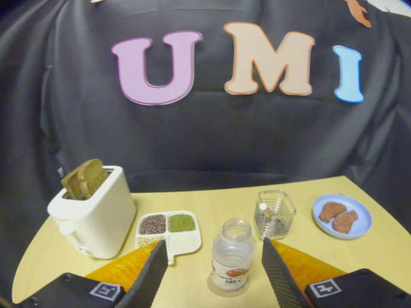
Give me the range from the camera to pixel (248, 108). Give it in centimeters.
62.0cm.

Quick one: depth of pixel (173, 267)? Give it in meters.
0.310m.

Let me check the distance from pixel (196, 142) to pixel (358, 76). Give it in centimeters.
78.9cm.

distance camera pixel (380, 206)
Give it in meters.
0.426m.

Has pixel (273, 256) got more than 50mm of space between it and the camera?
Yes.

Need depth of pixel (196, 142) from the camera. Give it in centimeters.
65.8cm.

